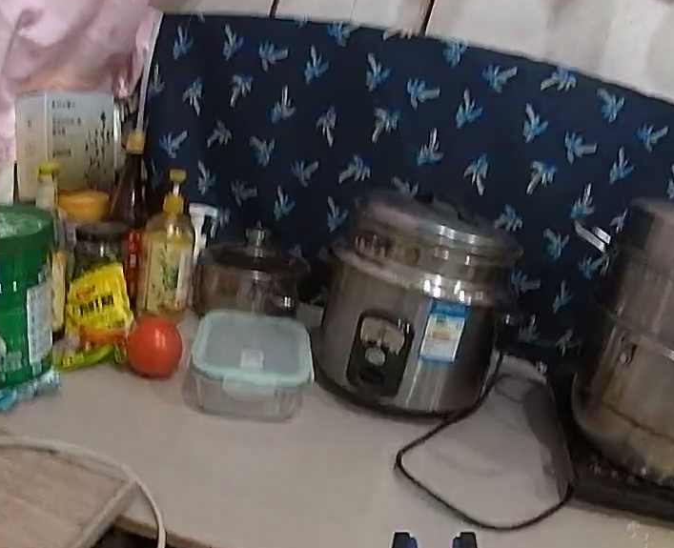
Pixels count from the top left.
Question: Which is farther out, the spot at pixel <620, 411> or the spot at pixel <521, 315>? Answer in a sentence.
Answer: The more distant is the spot at pixel <521, 315>.

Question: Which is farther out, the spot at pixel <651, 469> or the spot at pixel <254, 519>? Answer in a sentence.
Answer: The more distant is the spot at pixel <651, 469>.

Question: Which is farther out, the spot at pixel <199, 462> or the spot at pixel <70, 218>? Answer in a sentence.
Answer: The more distant is the spot at pixel <70, 218>.

